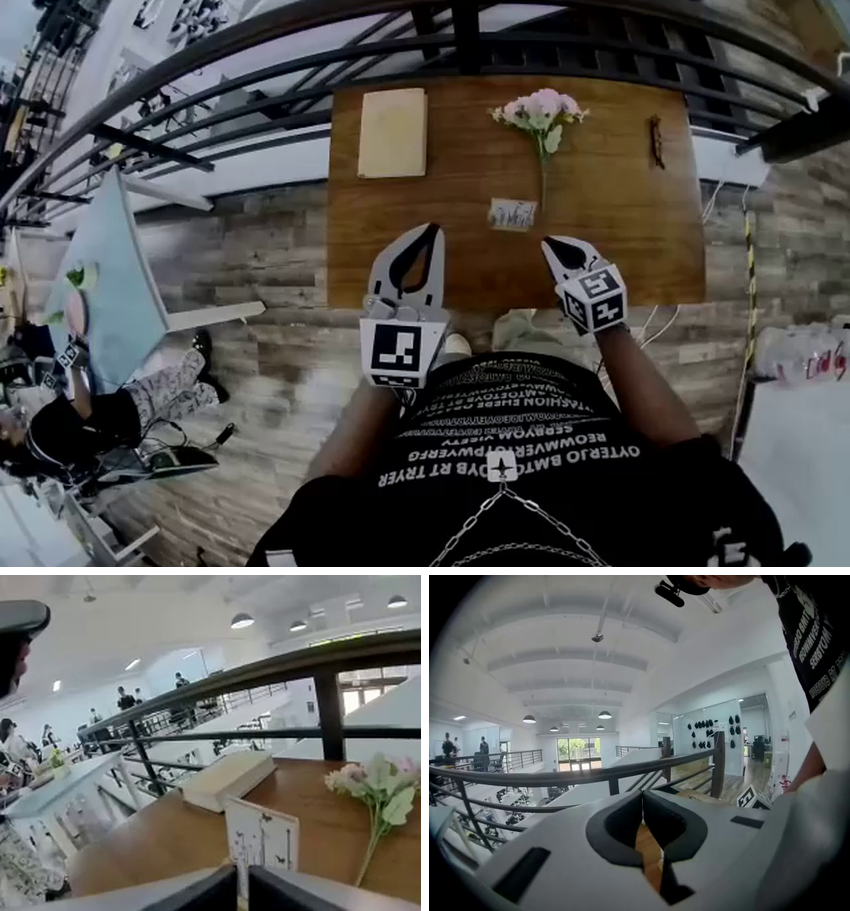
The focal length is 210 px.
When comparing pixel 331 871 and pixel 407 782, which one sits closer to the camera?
pixel 331 871

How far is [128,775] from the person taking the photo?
5.243 ft

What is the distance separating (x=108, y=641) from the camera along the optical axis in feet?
13.521

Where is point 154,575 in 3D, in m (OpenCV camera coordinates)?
(-1.287, -3.549, 3.901)

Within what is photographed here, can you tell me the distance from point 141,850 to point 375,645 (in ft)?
2.182

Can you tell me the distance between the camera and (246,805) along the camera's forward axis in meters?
0.193

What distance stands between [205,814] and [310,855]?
25.5 cm

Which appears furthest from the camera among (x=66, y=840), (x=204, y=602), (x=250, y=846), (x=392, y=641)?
(x=204, y=602)

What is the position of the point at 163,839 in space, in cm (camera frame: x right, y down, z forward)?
(-10.0, 19.7, 41.2)

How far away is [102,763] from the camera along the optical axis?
1372mm

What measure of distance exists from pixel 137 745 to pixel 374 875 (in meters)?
1.617

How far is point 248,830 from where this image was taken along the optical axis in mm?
191

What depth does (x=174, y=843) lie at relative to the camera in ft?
1.278

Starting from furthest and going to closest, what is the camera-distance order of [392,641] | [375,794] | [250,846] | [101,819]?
[101,819] > [392,641] > [375,794] > [250,846]

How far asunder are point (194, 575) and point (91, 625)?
2437mm

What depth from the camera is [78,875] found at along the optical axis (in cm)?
36.8

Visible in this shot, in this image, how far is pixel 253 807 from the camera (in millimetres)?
185

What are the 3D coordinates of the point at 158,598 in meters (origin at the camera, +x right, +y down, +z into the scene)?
(-1.271, -3.327, 4.405)

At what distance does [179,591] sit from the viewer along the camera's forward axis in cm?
458.9

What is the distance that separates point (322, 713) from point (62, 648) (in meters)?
4.903

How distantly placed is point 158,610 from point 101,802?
13.784ft

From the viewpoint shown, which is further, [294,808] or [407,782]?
[294,808]

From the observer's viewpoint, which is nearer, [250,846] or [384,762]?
[250,846]
